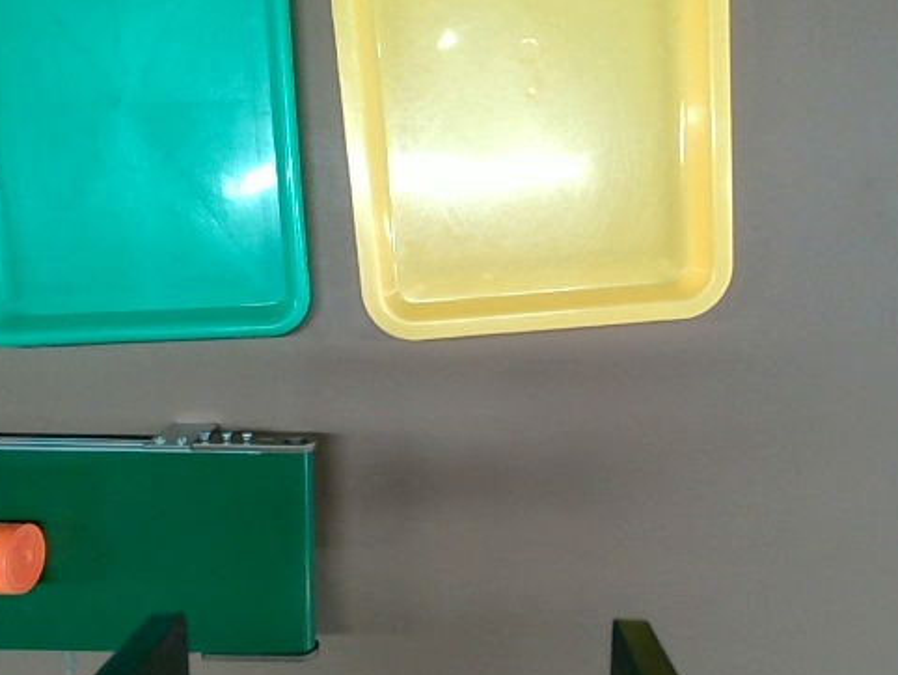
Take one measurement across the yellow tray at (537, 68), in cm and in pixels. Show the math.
Actual size ≈ 26.5 cm
Opposite edges: (348, 131), (730, 126)
Size in the image = √((730 - 348)² + (131 - 126)²) = 382 px
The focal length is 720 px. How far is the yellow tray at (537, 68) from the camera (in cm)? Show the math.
Distance = focal length × actual size / size in the image = 720 × 26.5 / 382 = 49.9 cm
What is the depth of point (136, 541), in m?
0.498
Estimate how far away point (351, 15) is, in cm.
48.1
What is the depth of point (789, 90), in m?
0.515
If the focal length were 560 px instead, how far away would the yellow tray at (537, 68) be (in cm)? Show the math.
Distance = focal length × actual size / size in the image = 560 × 26.5 / 382 = 38.8 cm
